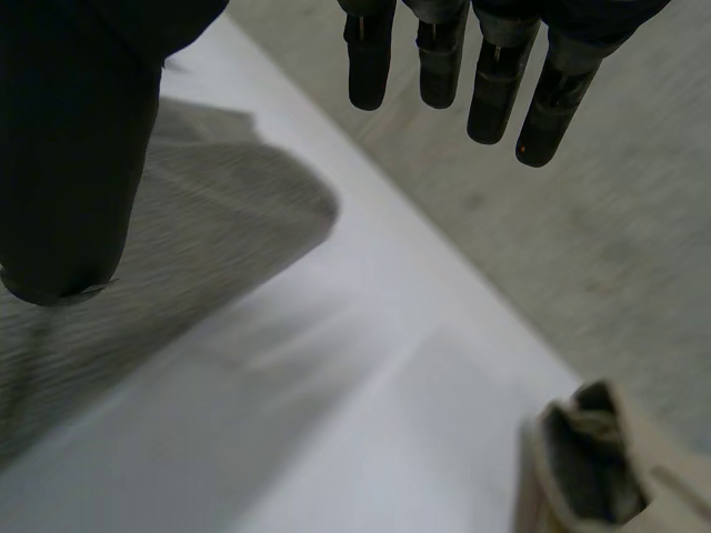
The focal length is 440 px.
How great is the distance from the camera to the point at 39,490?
5.80 inches

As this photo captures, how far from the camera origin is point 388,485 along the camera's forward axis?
0.811ft

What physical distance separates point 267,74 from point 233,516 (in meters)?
0.64

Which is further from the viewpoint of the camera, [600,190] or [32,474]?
[600,190]

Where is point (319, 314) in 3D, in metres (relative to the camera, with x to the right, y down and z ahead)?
(-0.023, 0.038, 0.320)

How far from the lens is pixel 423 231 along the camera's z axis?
2.099 ft

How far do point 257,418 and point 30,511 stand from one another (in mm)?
99

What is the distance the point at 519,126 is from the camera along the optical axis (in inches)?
24.01

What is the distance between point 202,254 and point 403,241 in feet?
1.02

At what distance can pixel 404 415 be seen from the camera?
0.30 metres

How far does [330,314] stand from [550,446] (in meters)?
0.20

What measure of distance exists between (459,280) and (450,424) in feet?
0.94

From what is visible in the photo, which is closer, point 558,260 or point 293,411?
point 293,411

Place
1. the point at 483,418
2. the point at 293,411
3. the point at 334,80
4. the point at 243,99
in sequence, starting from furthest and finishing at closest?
the point at 334,80
the point at 243,99
the point at 483,418
the point at 293,411

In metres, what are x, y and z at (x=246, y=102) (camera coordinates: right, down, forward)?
(-0.127, -0.193, 0.526)

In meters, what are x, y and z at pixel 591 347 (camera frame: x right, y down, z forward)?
(0.341, 0.120, 0.618)

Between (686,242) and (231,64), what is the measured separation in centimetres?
63.6

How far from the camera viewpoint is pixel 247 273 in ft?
0.98

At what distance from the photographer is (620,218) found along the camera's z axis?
1.888 feet

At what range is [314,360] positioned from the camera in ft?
0.92

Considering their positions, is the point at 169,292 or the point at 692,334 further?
the point at 692,334

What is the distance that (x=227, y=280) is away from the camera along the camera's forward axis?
280 millimetres

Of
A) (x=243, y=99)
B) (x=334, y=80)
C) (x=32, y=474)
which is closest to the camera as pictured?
(x=32, y=474)
